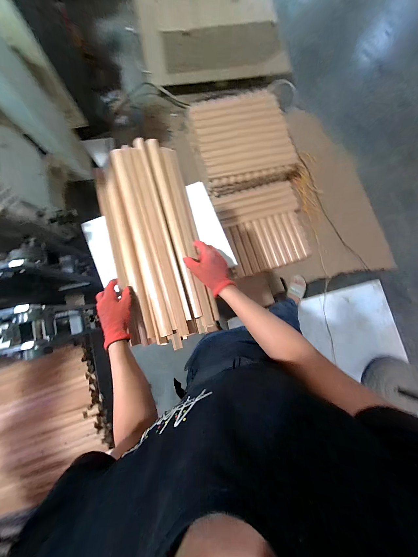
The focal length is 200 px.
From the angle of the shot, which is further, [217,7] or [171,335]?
[217,7]

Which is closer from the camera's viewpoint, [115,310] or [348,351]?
[115,310]

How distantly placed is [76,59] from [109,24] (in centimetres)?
93.5

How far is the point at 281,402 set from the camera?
299mm

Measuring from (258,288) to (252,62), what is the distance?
5.405 ft

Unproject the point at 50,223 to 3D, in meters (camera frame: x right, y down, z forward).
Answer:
(-0.792, -0.275, 0.985)

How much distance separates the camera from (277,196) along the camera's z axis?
1286 millimetres

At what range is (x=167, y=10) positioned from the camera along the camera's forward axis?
4.053 feet

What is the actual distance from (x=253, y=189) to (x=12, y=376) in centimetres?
173.4

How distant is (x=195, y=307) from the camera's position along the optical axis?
0.557 m

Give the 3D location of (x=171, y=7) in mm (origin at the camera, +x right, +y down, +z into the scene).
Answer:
(-237, -1700, 1236)

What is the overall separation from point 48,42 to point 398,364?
2.785 metres

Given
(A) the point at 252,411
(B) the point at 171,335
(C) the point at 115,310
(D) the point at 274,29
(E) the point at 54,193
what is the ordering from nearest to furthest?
(A) the point at 252,411 < (C) the point at 115,310 < (B) the point at 171,335 < (E) the point at 54,193 < (D) the point at 274,29

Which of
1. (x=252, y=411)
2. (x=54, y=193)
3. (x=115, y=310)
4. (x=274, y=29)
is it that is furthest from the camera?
(x=274, y=29)

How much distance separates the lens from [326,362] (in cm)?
34.6

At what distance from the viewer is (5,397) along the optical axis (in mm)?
1004

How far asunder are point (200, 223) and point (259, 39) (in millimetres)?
1691

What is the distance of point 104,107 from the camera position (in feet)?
4.919

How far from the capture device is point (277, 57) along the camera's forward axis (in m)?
1.409

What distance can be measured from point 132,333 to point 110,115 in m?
1.783

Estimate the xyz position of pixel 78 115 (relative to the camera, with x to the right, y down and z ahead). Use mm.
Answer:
(-797, -997, 1203)

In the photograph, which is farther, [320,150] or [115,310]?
[320,150]

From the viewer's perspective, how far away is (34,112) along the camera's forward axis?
0.842m
